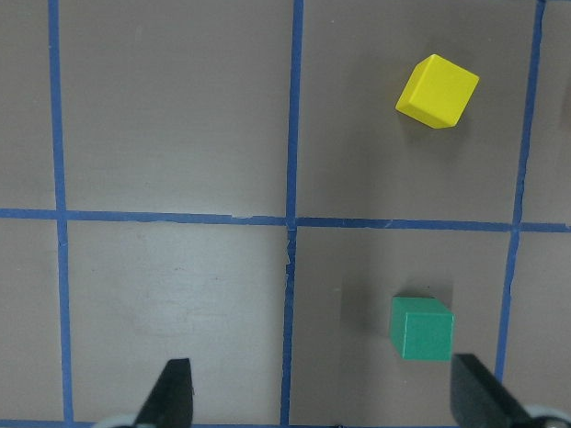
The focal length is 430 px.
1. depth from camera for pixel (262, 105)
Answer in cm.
Around 43.5 centimetres.
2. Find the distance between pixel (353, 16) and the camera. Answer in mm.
Roughly 426 millimetres from the viewpoint.
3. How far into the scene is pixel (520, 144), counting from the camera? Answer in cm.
Roughly 44.9 centimetres.
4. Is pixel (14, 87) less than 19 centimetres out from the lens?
nope
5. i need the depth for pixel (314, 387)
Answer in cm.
That's 48.0 centimetres.
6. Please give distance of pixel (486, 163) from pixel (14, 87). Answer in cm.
~49.0 centimetres
